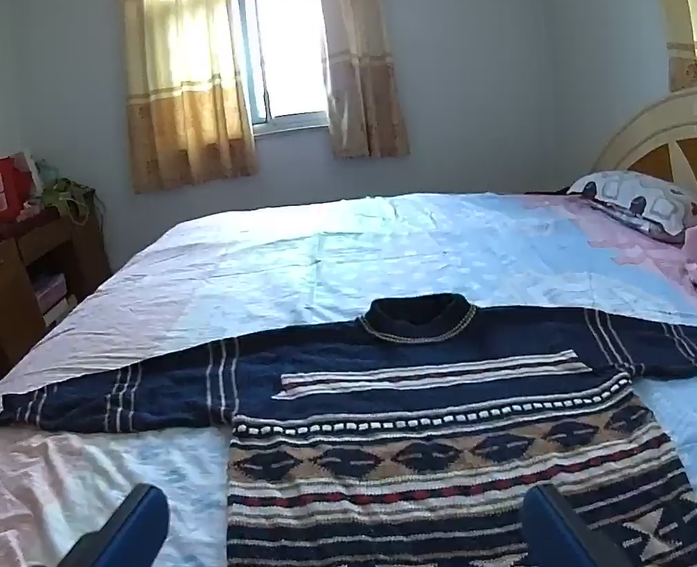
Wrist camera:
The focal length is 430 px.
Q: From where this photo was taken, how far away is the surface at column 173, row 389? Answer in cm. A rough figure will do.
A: about 51 cm
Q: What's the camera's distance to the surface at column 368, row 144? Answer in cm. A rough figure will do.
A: about 223 cm
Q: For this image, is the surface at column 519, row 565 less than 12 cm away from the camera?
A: no
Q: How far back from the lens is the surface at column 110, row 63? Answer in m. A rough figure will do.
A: about 2.03 m
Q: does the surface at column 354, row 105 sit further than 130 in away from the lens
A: no
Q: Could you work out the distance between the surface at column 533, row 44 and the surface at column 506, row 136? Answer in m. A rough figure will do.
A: about 0.66 m
